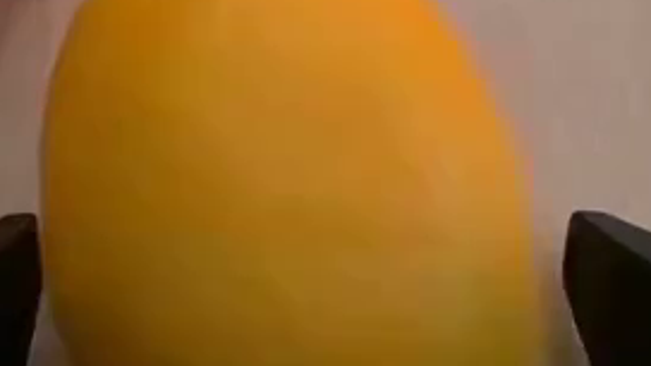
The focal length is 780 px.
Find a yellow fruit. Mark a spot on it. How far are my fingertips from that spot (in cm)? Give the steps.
Where the fingertips would meet: at (301, 259), depth ≈ 10.9 cm
Yellow fruit: at (288, 238), depth ≈ 7.5 cm
Forward = object depth − fingertip depth = 7.5 − 10.9 = -3.4 cm
Right of the fingertips ≈ -0.5 cm
Down from the fingertips ≈ -0.8 cm
Total distance = √(forward² + right² + down²) = √((-3.4)² + (-0.5)² + (-0.8)²) = 3.5 cm
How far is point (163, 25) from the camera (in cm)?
8.2
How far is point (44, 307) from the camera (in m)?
0.122
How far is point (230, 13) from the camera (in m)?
0.082
